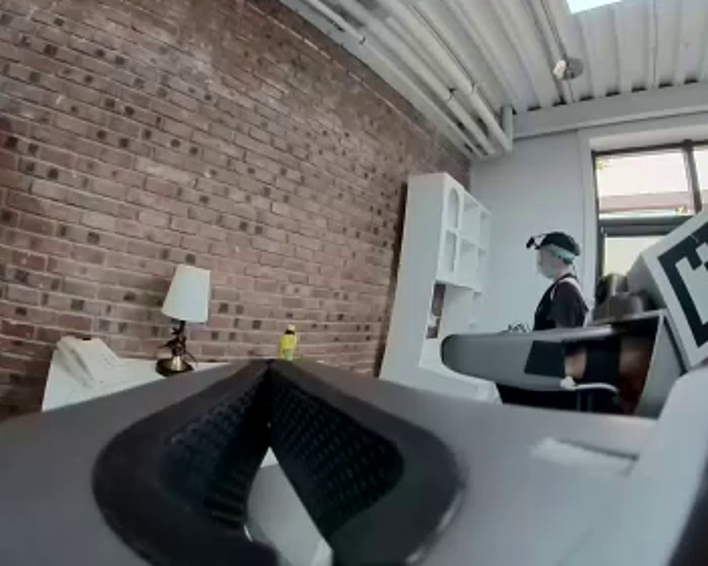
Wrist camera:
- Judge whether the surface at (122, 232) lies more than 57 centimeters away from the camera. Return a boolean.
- true
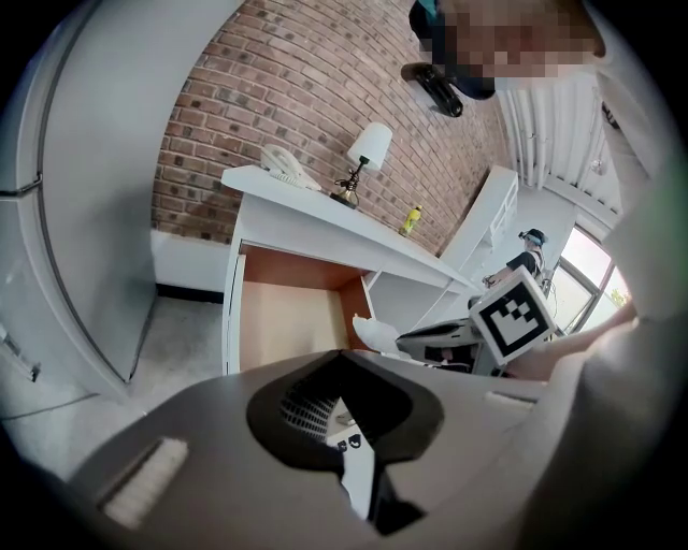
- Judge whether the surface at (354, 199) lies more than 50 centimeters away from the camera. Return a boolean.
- true
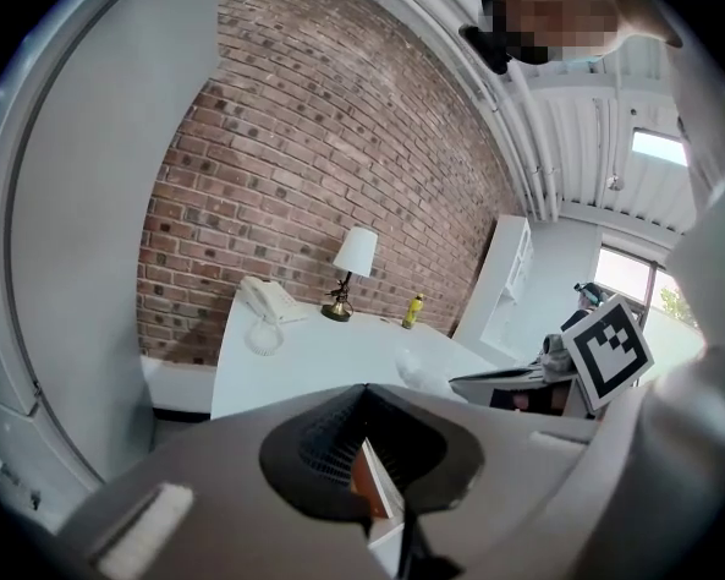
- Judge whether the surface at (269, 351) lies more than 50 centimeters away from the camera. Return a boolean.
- false
